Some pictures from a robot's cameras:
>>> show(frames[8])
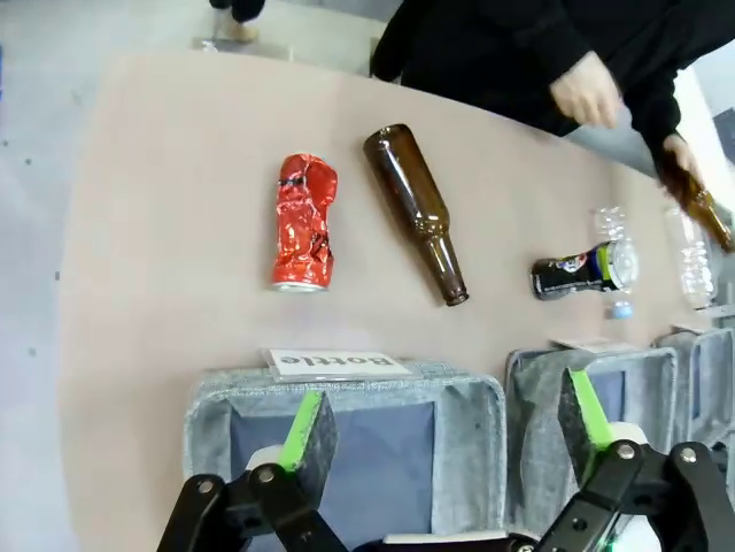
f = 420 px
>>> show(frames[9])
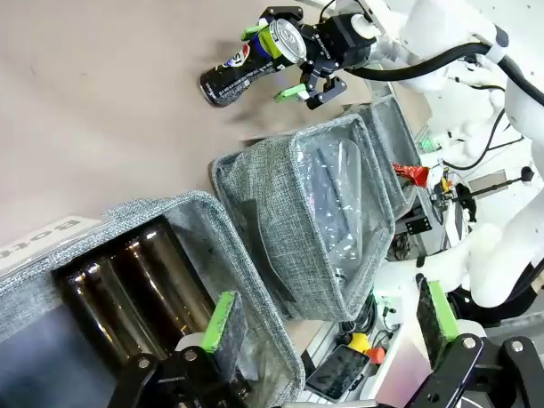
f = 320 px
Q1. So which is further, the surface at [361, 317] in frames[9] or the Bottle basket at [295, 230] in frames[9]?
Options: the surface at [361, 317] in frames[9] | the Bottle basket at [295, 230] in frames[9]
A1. the surface at [361, 317] in frames[9]

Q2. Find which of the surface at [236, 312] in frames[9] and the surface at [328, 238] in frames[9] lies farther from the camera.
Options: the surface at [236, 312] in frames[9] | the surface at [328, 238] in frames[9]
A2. the surface at [328, 238] in frames[9]

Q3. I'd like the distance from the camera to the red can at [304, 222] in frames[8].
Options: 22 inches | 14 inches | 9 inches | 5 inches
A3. 14 inches

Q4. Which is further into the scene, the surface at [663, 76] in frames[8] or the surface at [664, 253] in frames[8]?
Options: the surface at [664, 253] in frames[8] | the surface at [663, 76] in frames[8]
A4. the surface at [664, 253] in frames[8]

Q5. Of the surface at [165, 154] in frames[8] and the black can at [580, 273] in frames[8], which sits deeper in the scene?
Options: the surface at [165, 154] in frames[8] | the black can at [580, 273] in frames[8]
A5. the black can at [580, 273] in frames[8]

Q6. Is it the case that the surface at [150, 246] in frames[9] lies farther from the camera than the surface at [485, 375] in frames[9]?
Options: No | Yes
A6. Yes

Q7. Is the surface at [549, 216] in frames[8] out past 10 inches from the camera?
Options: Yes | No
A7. Yes

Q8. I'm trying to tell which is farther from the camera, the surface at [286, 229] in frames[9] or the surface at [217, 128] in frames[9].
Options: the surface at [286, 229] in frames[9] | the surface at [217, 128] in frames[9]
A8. the surface at [217, 128] in frames[9]

